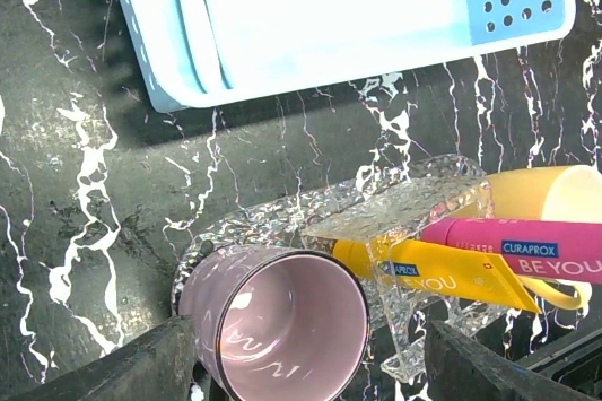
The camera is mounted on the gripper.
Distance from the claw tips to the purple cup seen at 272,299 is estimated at 17.3 cm.
